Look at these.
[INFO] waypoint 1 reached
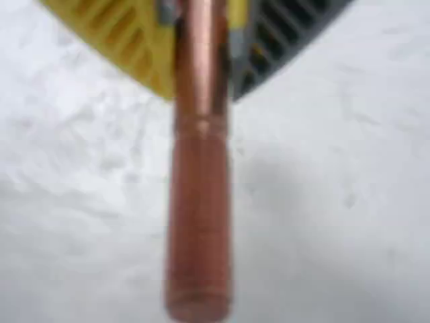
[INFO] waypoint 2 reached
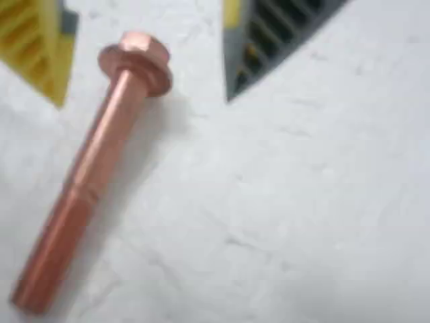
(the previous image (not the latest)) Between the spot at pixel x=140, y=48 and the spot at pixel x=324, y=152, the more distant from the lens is the spot at pixel x=324, y=152.
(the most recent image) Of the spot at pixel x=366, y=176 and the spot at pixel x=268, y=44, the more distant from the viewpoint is the spot at pixel x=366, y=176.
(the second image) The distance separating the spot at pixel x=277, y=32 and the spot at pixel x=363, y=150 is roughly 11.2 centimeters.
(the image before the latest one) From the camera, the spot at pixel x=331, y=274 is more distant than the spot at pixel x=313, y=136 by 4.6 centimeters.
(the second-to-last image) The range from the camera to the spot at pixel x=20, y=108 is 14.3 centimeters.
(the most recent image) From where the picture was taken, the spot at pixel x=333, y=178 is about 16.8 centimeters away.
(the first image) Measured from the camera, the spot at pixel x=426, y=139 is 16.3 centimeters away.
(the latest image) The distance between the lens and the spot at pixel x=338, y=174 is 16.6 centimeters.
